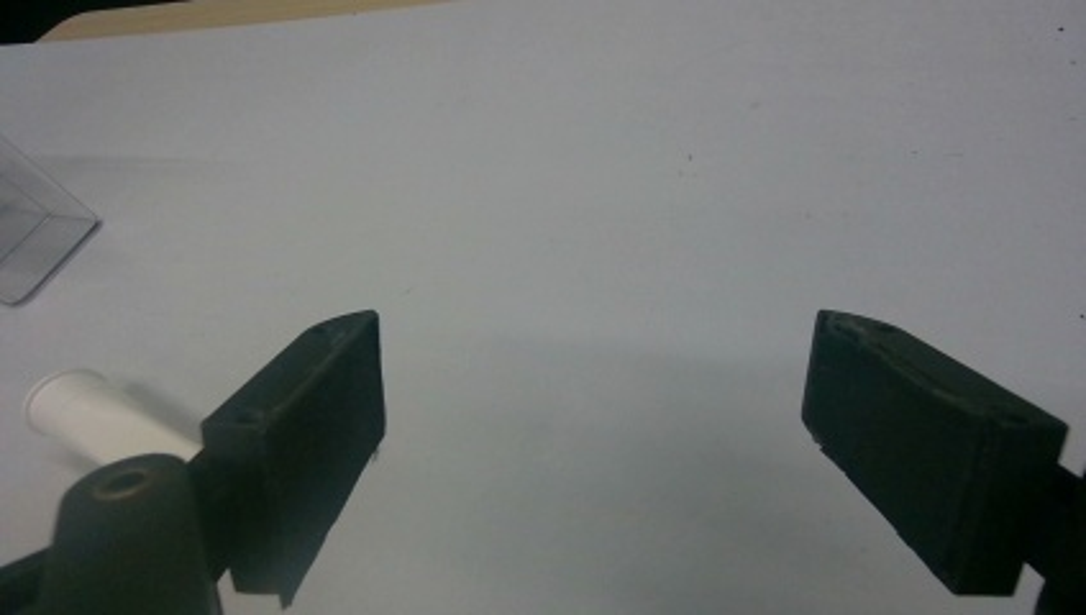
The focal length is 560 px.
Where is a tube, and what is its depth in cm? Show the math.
Position in the image: (78, 408)
Endpoints: (94, 462), (127, 396)
Apparent size = sqrt((127 - 94)^2 + (462 - 396)^2) = 74 px
True size: about 2.4 cm
Depth = focal length * true size / apparent size = 560 * 2.4 / 74 = 18.2 cm
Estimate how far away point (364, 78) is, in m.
0.329
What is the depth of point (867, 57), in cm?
24.5
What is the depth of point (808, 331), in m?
0.176
